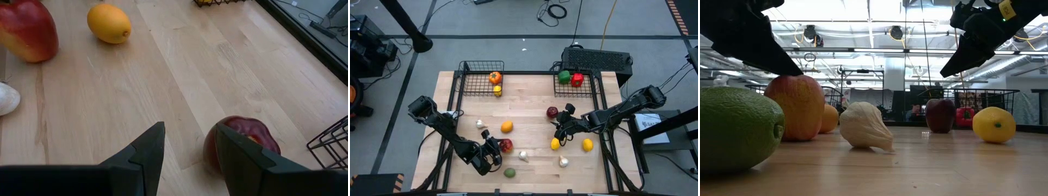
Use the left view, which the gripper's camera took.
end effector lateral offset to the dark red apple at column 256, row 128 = right by 6.8 centimeters
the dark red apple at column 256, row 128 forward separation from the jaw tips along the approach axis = 5.3 centimeters
